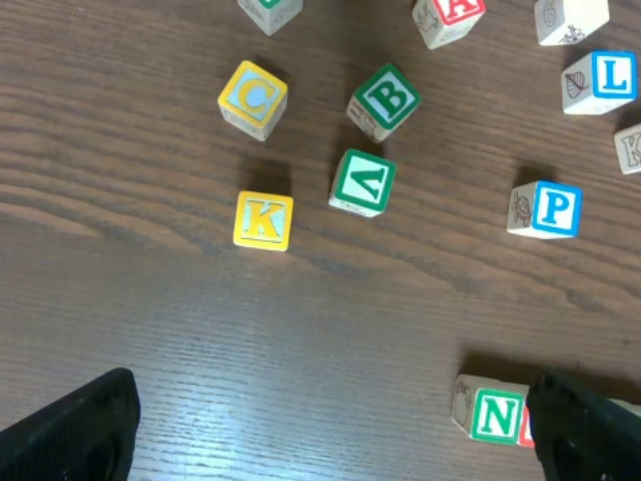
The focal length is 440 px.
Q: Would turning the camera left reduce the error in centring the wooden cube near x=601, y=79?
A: no
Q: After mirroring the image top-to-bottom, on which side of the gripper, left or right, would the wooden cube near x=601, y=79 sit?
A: right
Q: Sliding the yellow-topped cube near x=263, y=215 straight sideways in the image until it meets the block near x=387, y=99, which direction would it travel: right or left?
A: right
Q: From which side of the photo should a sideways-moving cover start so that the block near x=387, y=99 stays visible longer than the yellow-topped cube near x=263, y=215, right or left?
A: left
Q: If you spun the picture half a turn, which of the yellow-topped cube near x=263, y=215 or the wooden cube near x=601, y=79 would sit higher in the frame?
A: the yellow-topped cube
